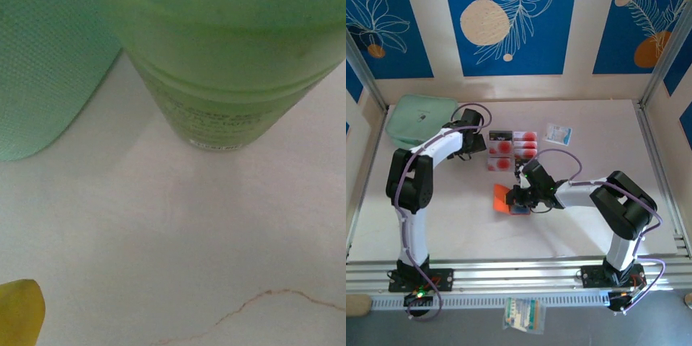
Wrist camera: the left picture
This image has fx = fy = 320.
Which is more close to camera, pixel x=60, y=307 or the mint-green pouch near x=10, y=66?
Pretty sure it's the mint-green pouch near x=10, y=66.
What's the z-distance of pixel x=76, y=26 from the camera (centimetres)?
About 10.4 cm.
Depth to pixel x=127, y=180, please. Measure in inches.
The camera is 5.5 in from pixel x=127, y=180.
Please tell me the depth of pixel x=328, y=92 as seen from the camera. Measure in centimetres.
Pixel x=328, y=92 sits about 13.2 cm away.
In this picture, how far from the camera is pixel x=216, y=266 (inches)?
Around 5.3 in.
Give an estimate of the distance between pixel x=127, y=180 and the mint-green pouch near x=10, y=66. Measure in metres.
Straight line: 0.064 m.
